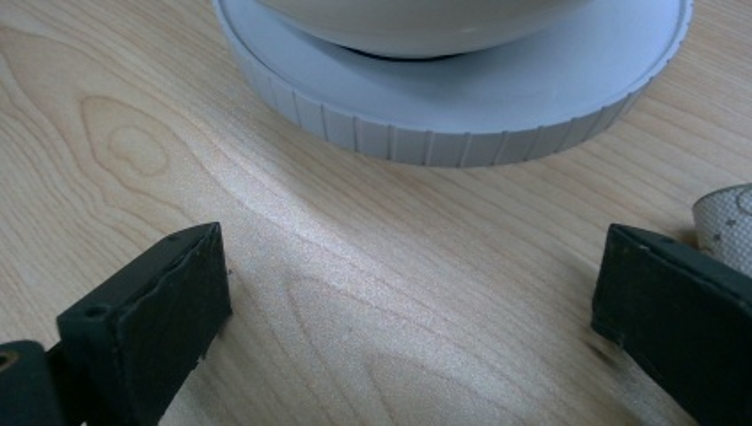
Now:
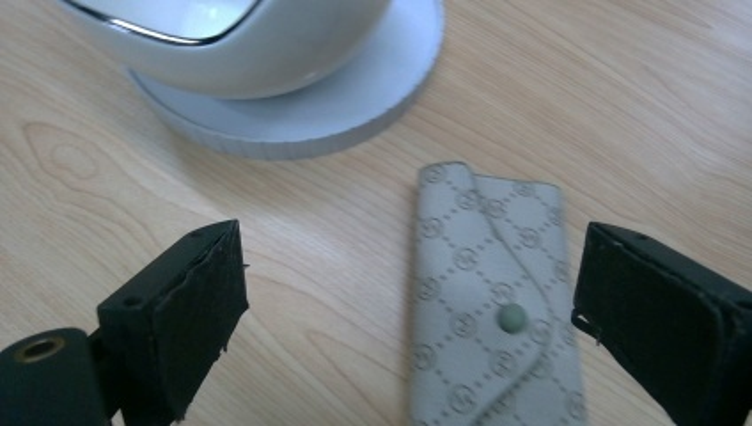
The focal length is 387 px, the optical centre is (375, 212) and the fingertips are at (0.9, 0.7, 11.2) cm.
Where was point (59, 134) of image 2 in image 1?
[125, 111]
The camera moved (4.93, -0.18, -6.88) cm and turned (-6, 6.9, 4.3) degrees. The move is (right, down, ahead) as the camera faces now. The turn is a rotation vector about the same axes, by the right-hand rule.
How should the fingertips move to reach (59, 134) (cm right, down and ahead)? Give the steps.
Same point in image 1: (125, 111)
Lens distortion: small
Corrected for the turn = (125, 111) rotated by (6, -6.9, -4.3) degrees = (33, 78)
Shift in y = 78 − 134 = -56 px
Pixels from centre = 78 − 212 = -134 px
Depth = (focal length × move down − pixels from centre × move ahead) ÷ shift = (387 × (-0.18) − (-134) × (-6.88)) ÷ (-56) = (-69.66 − 921.92) ÷ (-56) = -991.58 ÷ (-56) = 17.7 cm
Right of the camera ≈ -14.6 cm
Down from the camera ≈ -3.6 cm
From the fingertips = (right, down, depth) − fingertips = (-14.6, -3.6, 17.7) − (0.9, 0.7, 11.2) = (-15.5, -4.3, 6.5) cm
Between the fingers? no
